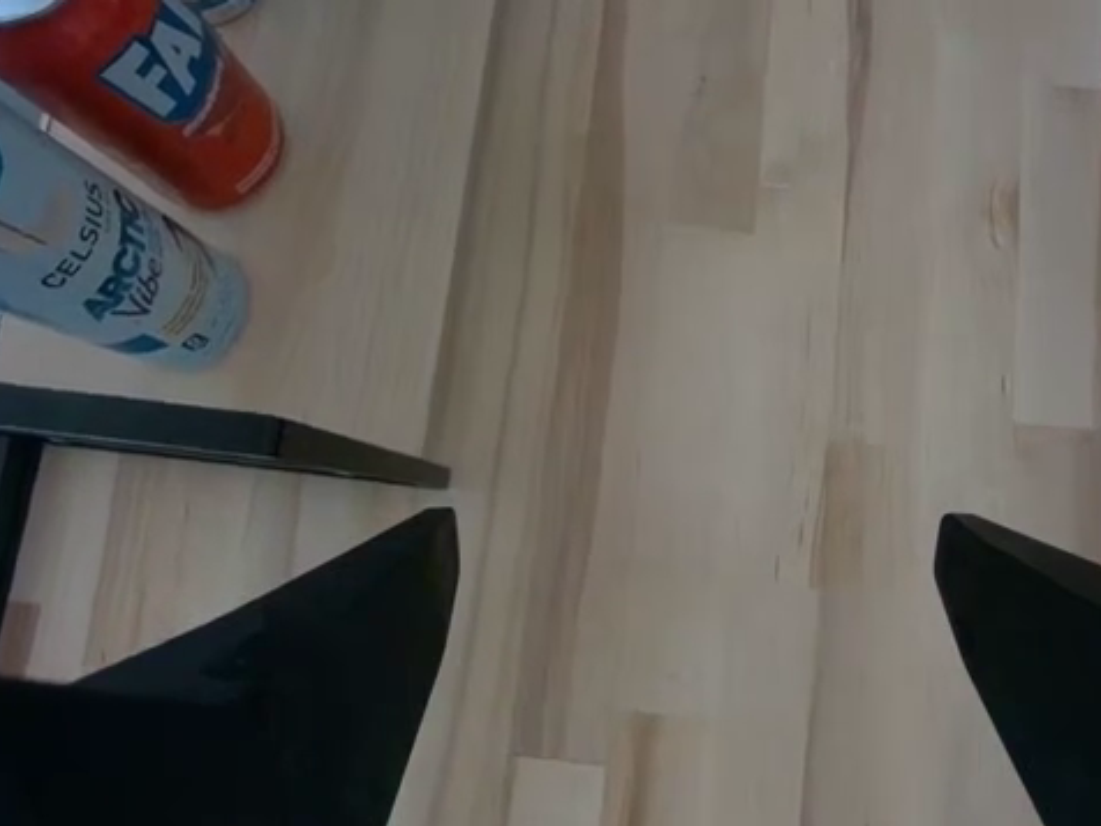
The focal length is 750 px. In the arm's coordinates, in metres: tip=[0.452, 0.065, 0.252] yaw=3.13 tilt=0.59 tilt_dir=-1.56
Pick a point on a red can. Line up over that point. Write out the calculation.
Red can: at (123, 65)
Spot straight below the gripper: (680, 589)
Offset right in the picture ≈ -0.187 m
Offset up in the picture ≈ 0.167 m
Picture right, in the arm's axes = (cos(yaw), sin(yaw)) = (cos(3.13), sin(3.13)) = (-1.000, 0.012)
Picture up, in the arm's axes = (-sin(yaw), cos(yaw)) = (-0.012, -1.000)
Move = offset right × picture right + offset up × picture up = -0.187 × (-1.000, 0.012) + 0.167 × (-0.012, -1.000) = (0.185, -0.169) m
Target = tip + move = (0.452, 0.065) + (0.185, -0.169) = (0.637, -0.104) m
Length of the move = √(0.185² + (-0.169)²) = 0.251 m
Already lined up (within 0.02 m)? 0.251 ≥ 0.02, so no
